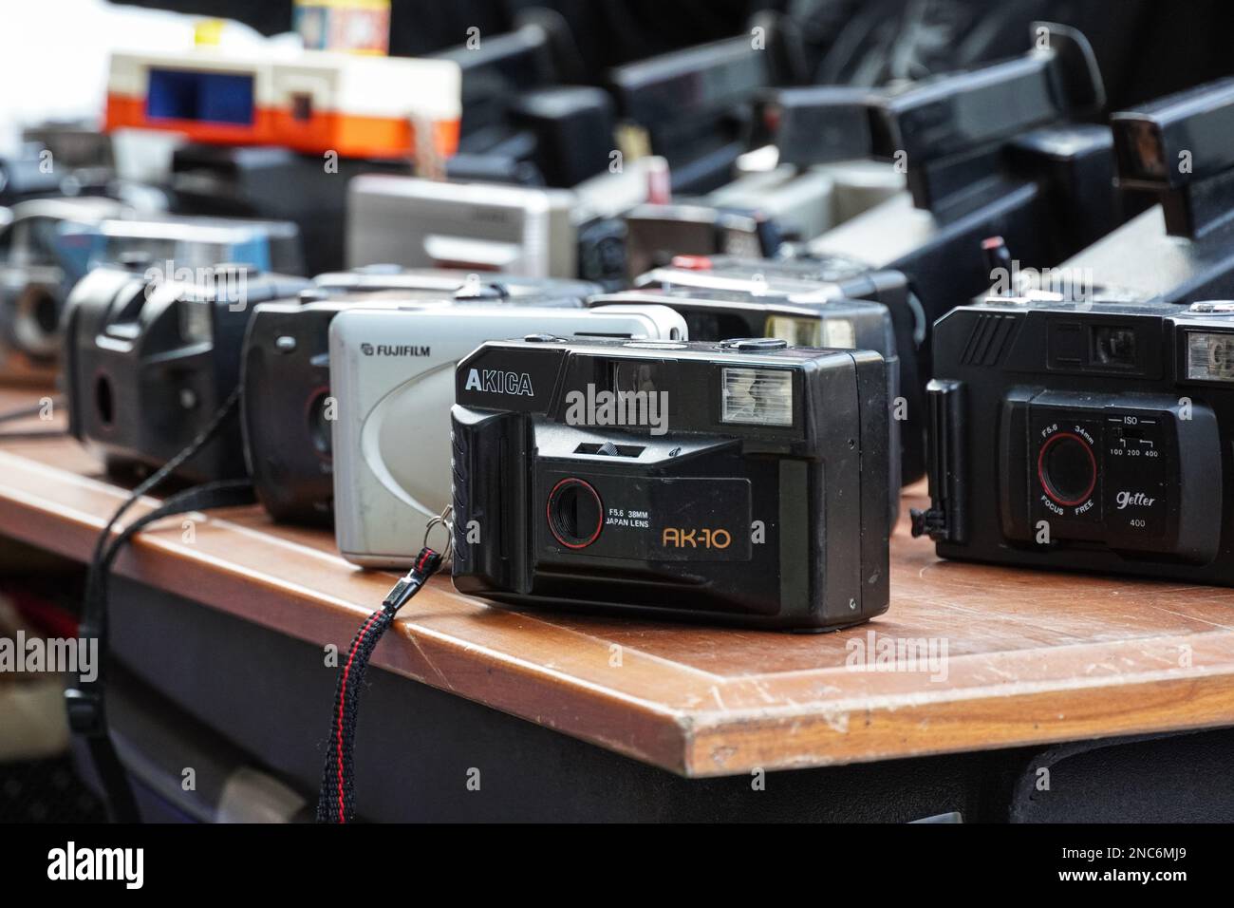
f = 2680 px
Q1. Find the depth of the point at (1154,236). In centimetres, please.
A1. 96.7 centimetres

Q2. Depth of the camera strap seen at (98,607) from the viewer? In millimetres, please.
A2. 993 millimetres

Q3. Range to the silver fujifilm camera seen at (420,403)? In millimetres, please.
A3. 877 millimetres

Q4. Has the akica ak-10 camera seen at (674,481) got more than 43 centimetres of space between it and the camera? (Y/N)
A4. Y

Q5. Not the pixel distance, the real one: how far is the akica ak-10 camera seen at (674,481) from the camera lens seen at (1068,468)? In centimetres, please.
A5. 14.7 centimetres

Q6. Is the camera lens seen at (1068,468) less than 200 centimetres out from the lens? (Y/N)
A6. Y

